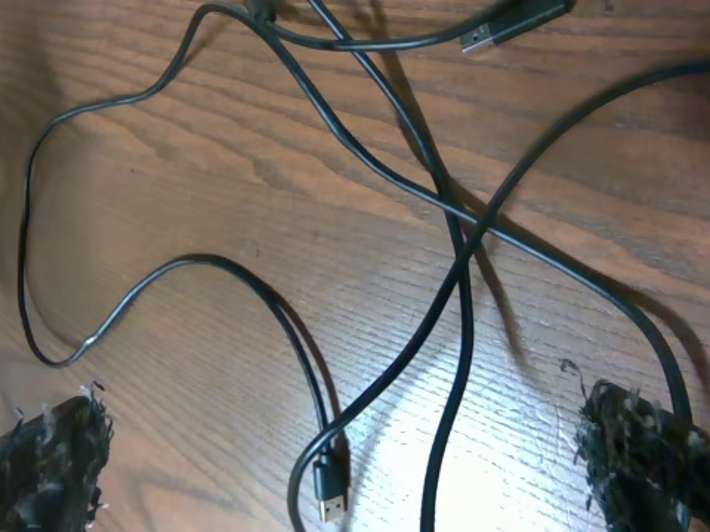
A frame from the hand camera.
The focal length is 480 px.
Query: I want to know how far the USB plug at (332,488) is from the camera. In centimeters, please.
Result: 23.1 centimeters
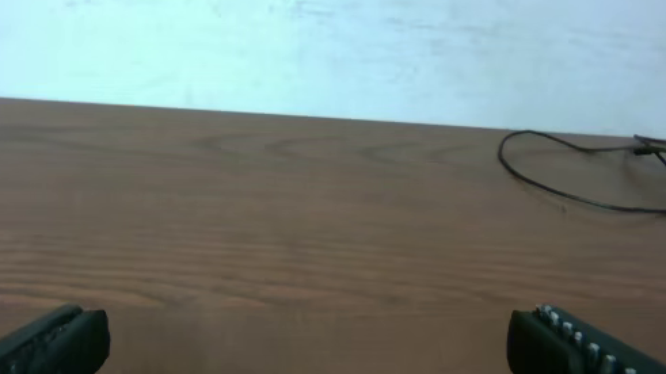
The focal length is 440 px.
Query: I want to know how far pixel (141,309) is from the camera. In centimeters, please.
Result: 29.9 centimeters
